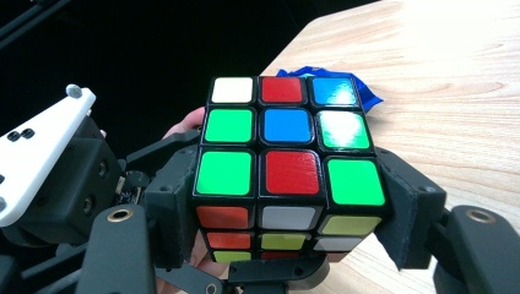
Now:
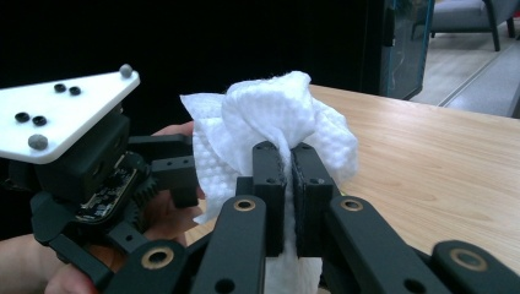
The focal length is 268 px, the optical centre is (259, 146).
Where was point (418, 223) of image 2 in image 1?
[485, 122]
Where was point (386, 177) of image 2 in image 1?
[431, 82]
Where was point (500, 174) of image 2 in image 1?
out of view
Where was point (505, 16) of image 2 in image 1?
out of view
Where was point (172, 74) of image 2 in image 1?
[187, 67]
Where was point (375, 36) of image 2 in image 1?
out of view
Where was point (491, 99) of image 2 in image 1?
out of view
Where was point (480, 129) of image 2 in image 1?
out of view
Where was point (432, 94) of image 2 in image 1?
out of view
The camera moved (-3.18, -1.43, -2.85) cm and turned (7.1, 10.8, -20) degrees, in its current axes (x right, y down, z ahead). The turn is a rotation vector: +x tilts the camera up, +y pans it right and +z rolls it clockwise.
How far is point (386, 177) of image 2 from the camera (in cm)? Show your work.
Same point in image 1: (431, 82)
Lens distortion: small
Without the rotation = (431, 82) rotated by (-7.1, -10.8, 20) degrees = (371, 168)
Shift in x = 371 − 386 = -15 px
Pixels from centre = 371 − 259 = 112 px
Depth = (focal length × move right − pixels from centre × move ahead) / shift = (268 × (-3.18) − 112 × (-2.85)) / (-15) = (-852.24 − (-319.2)) / (-15) = -533.04 / (-15) = 35.5 cm
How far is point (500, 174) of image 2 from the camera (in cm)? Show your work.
Same point in image 1: out of view, so can't triangulate
Estimated depth ≈ 32.3 cm
